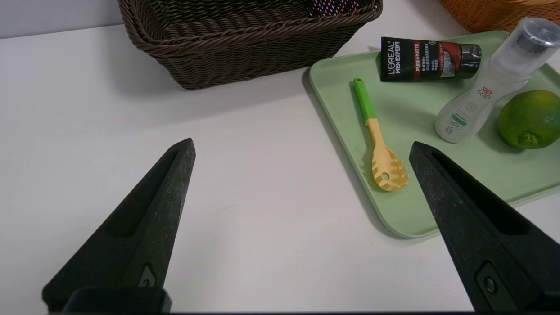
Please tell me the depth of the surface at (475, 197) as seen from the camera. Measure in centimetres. 9.2 centimetres
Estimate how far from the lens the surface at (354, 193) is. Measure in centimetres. 32.5 centimetres
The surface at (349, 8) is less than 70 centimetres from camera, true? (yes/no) Yes
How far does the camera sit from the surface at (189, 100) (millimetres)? 378 millimetres
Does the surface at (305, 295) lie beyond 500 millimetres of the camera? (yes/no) No
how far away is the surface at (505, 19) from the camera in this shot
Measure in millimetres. 459 millimetres
